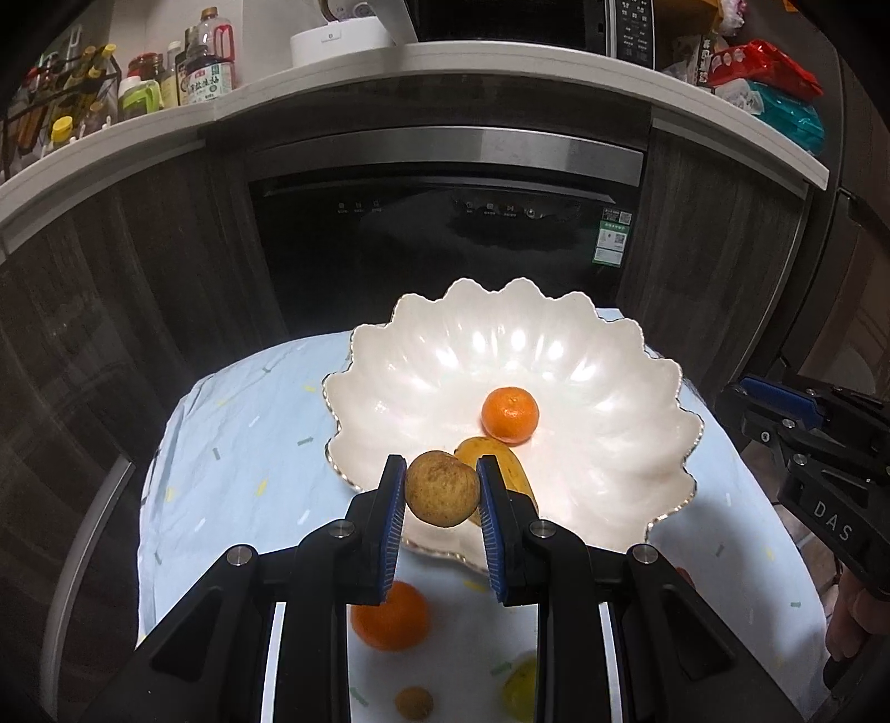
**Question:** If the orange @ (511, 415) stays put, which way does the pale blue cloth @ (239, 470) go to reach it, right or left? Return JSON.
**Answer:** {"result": "right"}

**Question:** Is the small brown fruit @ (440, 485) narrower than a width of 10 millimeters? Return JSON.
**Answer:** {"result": false}

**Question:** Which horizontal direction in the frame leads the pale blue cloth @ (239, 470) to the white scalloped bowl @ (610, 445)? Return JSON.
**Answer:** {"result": "right"}

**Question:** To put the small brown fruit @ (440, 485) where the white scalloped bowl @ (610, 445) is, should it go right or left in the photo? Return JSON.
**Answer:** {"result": "right"}

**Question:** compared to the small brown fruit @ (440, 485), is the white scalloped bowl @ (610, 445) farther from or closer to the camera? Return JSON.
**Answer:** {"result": "farther"}

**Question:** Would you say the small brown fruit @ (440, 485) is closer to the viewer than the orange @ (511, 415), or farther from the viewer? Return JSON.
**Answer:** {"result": "closer"}

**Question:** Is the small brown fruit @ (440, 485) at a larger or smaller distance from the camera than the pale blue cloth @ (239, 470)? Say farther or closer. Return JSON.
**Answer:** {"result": "closer"}

